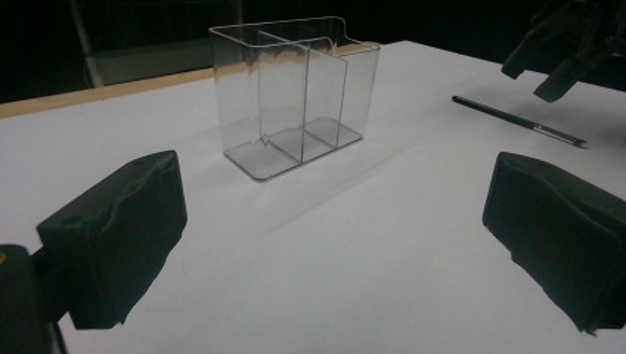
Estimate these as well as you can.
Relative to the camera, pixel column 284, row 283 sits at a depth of 173 mm.
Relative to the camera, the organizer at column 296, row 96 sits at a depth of 229 mm.
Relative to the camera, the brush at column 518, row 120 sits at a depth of 372 mm.
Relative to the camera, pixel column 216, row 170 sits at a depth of 259 mm.
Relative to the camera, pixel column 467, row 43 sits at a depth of 966 mm.
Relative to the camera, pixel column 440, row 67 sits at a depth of 557 mm.
